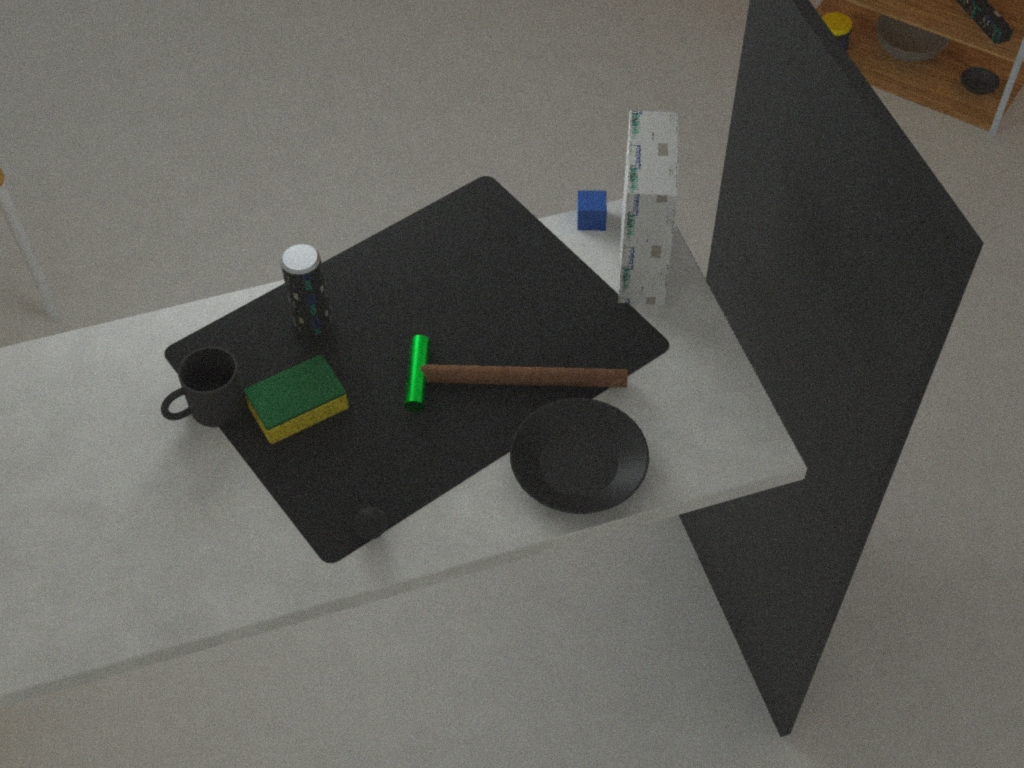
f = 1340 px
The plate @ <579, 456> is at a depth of 1.72m.
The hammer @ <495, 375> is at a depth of 1.77m.
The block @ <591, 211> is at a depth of 1.93m.
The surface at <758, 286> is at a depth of 2.02m.
